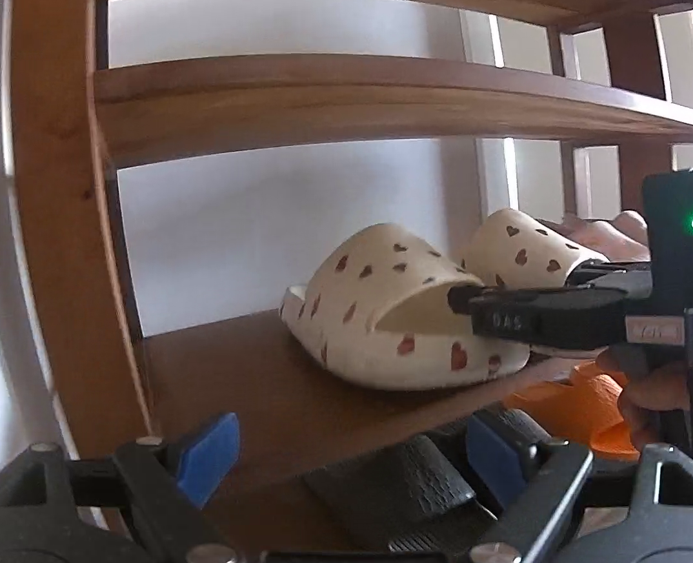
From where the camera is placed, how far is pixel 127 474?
0.263 ft

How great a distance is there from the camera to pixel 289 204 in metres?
0.625

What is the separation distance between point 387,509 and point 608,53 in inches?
24.40

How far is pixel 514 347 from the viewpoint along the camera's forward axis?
0.296m

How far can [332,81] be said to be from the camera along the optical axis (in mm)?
204

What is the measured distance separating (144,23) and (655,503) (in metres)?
0.631

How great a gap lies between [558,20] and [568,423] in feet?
1.809

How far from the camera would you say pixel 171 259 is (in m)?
0.567

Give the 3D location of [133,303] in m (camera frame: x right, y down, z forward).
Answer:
(-0.217, 0.021, 0.459)

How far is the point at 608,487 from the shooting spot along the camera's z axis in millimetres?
82

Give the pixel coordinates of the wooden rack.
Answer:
[248,102]

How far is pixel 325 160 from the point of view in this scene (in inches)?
25.29

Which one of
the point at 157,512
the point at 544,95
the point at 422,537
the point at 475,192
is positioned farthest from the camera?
the point at 475,192

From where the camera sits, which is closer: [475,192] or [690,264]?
[690,264]

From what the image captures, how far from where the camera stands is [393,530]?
357mm

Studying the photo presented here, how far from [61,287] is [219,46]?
1.571 ft

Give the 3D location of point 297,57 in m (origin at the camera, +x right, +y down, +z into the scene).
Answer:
(-0.022, -0.097, 0.193)

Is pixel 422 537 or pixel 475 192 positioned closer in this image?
pixel 422 537
